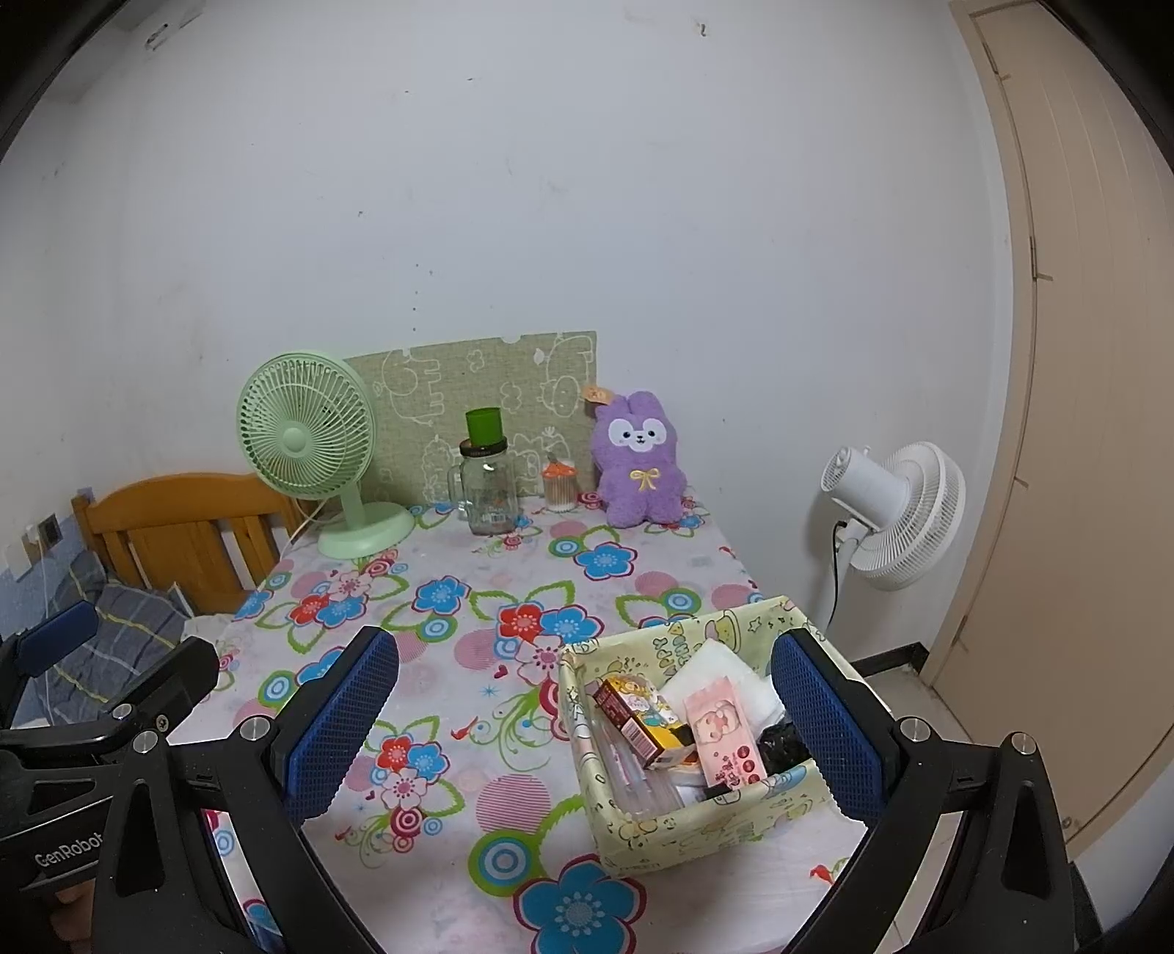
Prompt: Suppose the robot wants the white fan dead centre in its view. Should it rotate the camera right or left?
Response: right

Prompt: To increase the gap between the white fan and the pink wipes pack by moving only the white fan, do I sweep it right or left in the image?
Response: right

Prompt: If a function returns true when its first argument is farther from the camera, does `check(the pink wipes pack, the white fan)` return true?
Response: no

